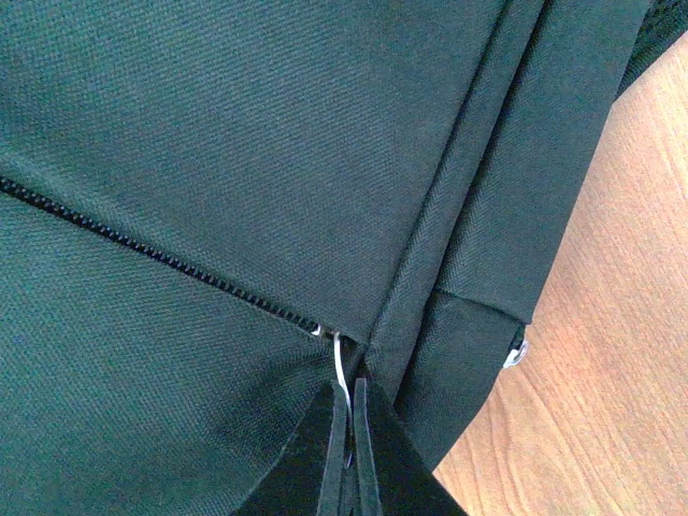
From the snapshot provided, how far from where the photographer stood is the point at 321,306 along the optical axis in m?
0.098

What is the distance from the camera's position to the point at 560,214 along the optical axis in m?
0.129

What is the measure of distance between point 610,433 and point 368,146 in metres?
0.170

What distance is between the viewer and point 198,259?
86 mm

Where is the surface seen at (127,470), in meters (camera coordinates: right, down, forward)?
(-0.048, 0.047, 0.092)

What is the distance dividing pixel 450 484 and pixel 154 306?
0.141m

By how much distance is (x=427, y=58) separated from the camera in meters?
0.101

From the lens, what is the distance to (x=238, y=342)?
3.65 inches

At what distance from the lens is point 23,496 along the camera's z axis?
8.9 cm

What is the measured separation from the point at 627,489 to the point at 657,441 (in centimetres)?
2.5

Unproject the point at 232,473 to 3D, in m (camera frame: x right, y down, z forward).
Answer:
(-0.026, 0.051, 0.099)

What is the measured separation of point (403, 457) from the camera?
63mm

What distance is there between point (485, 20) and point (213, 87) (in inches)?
2.95

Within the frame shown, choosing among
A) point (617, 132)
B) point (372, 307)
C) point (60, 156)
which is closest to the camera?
point (60, 156)

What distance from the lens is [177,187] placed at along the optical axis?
0.083m

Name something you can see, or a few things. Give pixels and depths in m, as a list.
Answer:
- zip (161, 254): 0.086 m

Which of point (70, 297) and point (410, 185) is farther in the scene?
point (410, 185)

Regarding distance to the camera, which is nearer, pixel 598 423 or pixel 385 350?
pixel 385 350
